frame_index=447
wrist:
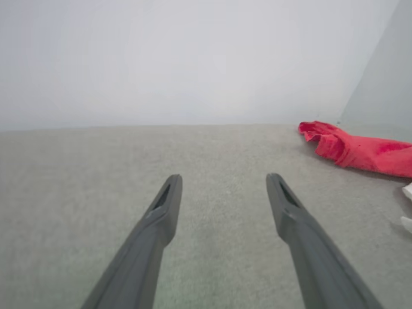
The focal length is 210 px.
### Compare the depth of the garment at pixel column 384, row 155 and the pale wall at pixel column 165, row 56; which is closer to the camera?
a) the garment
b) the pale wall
a) the garment

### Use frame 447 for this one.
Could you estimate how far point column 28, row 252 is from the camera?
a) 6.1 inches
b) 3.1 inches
a) 6.1 inches

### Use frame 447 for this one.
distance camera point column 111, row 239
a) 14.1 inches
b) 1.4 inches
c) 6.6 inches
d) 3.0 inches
c) 6.6 inches

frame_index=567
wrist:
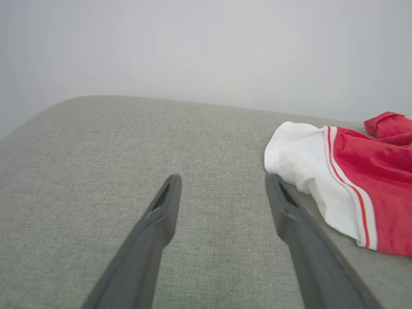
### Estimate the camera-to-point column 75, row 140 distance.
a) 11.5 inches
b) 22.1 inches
a) 11.5 inches

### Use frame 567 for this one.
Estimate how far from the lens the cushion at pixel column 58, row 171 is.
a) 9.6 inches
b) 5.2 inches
a) 9.6 inches

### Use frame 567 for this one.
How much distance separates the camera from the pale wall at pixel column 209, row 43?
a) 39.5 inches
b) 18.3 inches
b) 18.3 inches

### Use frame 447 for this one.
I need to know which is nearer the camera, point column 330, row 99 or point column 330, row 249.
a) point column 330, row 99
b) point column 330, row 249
b) point column 330, row 249

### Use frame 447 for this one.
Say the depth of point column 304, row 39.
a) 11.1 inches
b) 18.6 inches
b) 18.6 inches

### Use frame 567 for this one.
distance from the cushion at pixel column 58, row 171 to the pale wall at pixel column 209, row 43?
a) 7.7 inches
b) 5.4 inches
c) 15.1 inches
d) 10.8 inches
c) 15.1 inches

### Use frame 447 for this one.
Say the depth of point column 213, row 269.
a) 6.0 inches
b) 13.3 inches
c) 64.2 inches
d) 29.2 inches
a) 6.0 inches

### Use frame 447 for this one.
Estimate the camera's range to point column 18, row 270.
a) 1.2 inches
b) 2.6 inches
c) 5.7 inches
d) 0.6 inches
c) 5.7 inches

